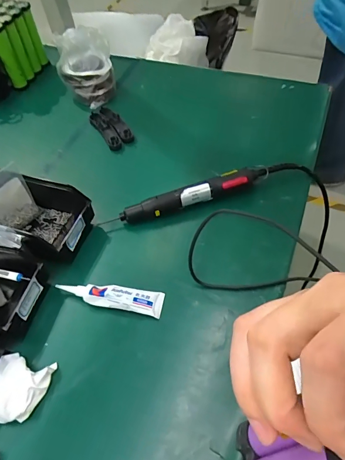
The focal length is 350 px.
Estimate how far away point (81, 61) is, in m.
0.723
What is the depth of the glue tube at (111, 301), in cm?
49.6
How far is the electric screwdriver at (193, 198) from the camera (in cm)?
59.2
